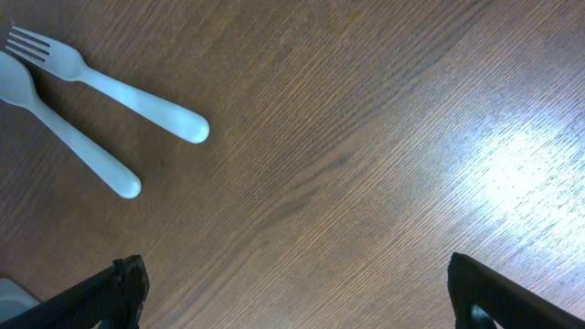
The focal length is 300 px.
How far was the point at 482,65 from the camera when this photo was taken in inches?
8.30

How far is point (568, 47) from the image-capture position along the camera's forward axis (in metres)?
0.20

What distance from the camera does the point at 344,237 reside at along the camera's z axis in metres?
0.24

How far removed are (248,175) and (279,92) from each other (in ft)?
0.23

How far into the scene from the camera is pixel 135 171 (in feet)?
0.80

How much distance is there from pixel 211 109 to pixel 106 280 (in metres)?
0.17

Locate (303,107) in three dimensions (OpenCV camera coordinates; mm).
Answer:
(11, -42, 225)

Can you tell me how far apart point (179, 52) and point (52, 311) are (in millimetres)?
202

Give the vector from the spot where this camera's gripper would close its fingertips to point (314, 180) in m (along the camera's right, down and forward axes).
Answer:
(0.020, -0.021, 0.139)

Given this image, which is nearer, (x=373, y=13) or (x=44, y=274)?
(x=373, y=13)

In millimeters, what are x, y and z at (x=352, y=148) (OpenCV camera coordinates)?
(48, -11, 228)

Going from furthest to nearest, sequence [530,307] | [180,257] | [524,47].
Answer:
[180,257]
[524,47]
[530,307]

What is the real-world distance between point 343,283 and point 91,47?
0.28 meters

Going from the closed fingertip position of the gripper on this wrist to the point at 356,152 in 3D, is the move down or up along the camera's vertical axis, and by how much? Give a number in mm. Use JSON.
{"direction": "up", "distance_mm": 44}

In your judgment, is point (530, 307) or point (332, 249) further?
point (332, 249)

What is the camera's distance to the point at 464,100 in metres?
0.22

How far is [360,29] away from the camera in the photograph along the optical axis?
21.3 cm

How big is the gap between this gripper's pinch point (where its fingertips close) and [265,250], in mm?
158

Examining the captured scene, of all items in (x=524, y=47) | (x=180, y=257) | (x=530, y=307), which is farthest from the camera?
(x=180, y=257)

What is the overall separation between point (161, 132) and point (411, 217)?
21.0 cm

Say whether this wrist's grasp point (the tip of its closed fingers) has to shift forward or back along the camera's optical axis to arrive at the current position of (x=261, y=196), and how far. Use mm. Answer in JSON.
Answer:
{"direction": "forward", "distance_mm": 145}

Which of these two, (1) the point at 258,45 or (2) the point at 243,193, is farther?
(2) the point at 243,193

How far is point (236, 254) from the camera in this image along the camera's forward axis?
0.819 ft

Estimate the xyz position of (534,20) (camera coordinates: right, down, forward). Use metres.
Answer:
(0.169, -0.099, 0.204)

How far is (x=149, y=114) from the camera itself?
0.745 ft

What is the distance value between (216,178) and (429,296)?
0.658 feet

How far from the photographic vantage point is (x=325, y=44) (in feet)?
0.71
